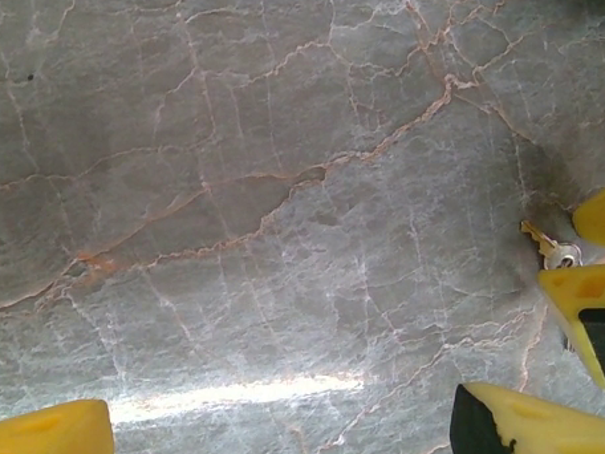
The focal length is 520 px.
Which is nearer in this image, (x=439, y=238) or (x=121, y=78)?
(x=121, y=78)

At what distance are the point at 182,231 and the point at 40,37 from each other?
0.06m

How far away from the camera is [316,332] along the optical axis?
0.535ft

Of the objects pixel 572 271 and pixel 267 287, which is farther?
pixel 572 271

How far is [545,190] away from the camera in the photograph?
0.20 meters

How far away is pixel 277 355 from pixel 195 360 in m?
0.03

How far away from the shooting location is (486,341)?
196 mm

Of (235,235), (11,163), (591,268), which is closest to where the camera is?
(11,163)

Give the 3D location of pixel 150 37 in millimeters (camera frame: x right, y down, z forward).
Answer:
(-39, -48, 130)

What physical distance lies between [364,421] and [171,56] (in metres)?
0.13

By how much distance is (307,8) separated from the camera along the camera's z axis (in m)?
0.15

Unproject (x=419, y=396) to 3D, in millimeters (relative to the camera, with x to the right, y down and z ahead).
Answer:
(41, 59, 185)

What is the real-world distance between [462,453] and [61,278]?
0.10 meters

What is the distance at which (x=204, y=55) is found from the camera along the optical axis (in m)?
0.14

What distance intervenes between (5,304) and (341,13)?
0.12 metres

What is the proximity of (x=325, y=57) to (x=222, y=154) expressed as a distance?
1.68 inches

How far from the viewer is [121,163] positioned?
13.1 cm

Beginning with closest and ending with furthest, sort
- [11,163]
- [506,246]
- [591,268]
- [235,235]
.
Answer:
[11,163], [235,235], [591,268], [506,246]

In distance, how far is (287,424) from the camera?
162mm

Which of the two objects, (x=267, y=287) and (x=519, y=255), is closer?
(x=267, y=287)

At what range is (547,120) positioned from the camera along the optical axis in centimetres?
19.5

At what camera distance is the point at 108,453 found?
0.09 metres

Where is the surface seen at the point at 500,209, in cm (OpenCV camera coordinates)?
(7.1, -0.6, 19.0)
